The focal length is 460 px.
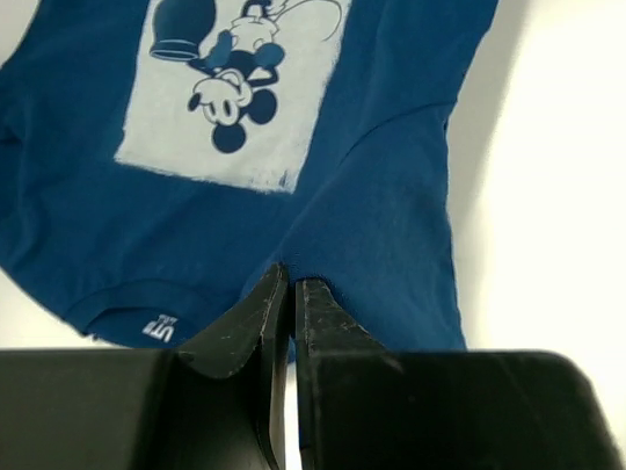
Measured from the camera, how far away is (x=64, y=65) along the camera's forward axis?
38.5 cm

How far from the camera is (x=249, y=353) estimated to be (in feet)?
0.254

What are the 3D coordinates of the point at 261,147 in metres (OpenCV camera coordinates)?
(-0.035, -0.059, 0.306)

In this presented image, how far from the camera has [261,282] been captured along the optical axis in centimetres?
12.5

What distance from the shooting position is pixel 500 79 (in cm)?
28.3

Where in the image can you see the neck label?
(158,329)

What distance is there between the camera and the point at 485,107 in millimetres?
284

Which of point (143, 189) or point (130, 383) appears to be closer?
point (130, 383)

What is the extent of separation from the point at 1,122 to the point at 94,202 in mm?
138

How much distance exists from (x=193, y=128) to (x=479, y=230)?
20.9cm

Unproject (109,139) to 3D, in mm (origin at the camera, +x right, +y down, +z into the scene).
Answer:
(-163, -76, 359)

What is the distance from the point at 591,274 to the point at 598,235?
0.023m

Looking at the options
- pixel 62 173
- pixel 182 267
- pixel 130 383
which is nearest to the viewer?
pixel 130 383

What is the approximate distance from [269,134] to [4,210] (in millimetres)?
258

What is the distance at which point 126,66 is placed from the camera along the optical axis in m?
0.359

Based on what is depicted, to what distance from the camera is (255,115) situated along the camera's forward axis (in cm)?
30.9

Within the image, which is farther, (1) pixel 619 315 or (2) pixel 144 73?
(2) pixel 144 73

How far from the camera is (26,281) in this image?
1.186 feet
